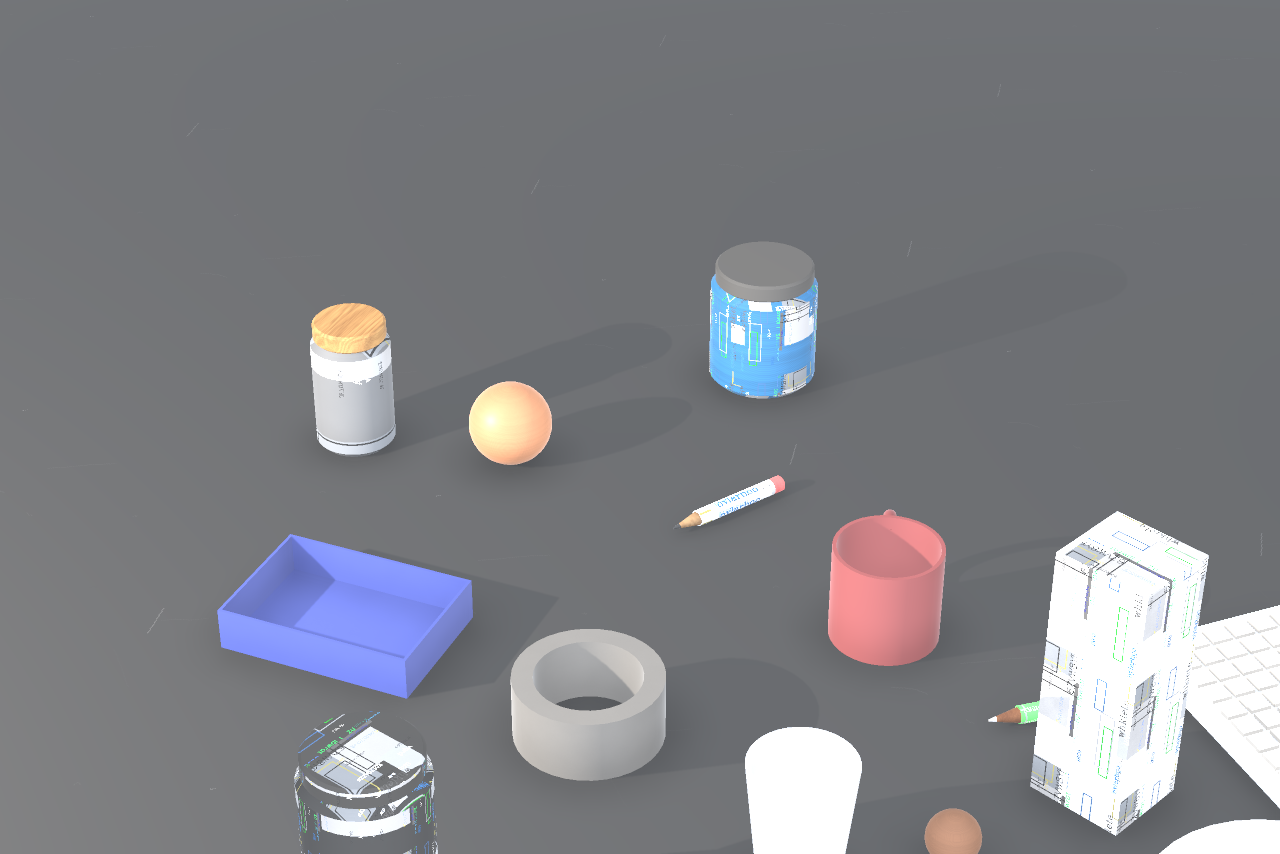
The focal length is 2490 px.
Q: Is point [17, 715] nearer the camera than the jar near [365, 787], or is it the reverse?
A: jar near [365, 787]
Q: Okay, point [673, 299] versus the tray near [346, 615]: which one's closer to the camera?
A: tray near [346, 615]
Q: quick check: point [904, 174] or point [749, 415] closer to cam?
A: point [749, 415]
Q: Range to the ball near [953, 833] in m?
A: 1.58
